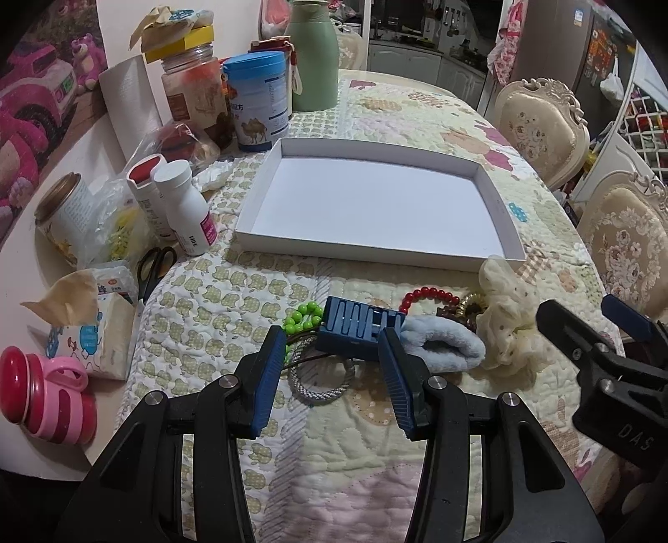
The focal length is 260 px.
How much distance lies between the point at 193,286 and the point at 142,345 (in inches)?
3.43

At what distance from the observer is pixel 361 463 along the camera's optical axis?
168mm

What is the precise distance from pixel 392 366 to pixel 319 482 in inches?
5.93

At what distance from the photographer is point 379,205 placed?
32.1 centimetres

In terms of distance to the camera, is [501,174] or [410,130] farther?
[410,130]

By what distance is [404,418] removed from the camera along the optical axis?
0.073 metres

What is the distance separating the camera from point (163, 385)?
193mm

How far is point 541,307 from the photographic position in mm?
99

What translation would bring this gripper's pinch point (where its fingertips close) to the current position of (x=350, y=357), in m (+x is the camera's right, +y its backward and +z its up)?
(0.018, -0.081, -0.037)

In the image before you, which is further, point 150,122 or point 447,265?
point 150,122

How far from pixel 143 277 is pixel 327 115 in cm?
47.2

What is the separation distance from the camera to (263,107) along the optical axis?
0.336 meters

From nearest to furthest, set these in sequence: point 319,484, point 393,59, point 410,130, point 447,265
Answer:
point 319,484, point 447,265, point 410,130, point 393,59

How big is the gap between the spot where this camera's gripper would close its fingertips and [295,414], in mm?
106

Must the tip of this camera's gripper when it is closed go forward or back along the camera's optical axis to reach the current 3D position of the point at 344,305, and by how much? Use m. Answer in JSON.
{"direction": "forward", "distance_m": 0.057}

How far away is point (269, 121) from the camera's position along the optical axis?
1.178 feet

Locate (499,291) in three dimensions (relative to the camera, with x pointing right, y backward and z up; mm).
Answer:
(152, -195, -16)

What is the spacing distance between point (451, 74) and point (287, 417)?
11.408 ft

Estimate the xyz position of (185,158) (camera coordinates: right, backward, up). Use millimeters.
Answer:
(-221, -319, 174)

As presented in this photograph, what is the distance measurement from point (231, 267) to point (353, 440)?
8.30 inches

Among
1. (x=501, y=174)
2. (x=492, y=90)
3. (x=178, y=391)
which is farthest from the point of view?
(x=492, y=90)

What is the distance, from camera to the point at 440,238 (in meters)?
0.294

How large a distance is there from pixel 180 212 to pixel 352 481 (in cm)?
29.6

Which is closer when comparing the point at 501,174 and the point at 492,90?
the point at 501,174

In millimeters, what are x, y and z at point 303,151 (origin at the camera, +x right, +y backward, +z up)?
(-42, -379, 196)

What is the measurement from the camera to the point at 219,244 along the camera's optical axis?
0.915 feet

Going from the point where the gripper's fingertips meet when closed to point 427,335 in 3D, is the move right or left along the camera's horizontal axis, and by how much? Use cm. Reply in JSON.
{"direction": "right", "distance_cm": 7.1}
